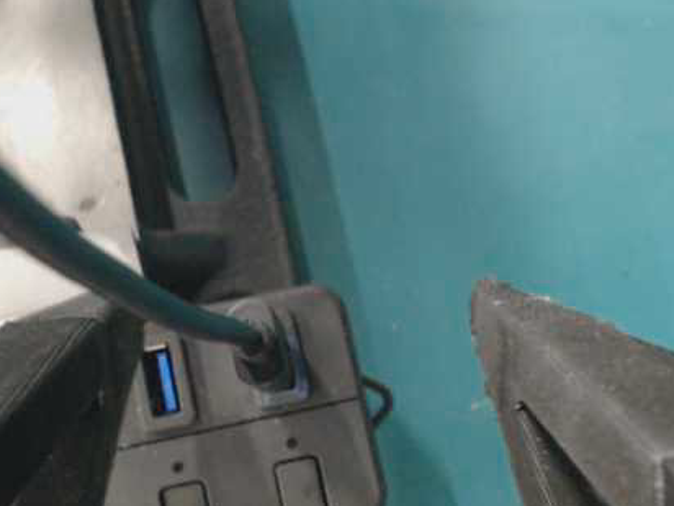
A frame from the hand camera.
measured depth of the spot at x=211, y=216	24.3 centimetres
the USB at x=264, y=354 or the spot at x=8, y=277 farther away	the spot at x=8, y=277
viewer distance to the spot at x=463, y=221	25.7 centimetres
the spot at x=485, y=464 camera range	24.4 centimetres
the spot at x=8, y=277 ↔ the spot at x=69, y=31 distance	6.6 centimetres
the spot at x=306, y=117 camera depth	26.1 centimetres
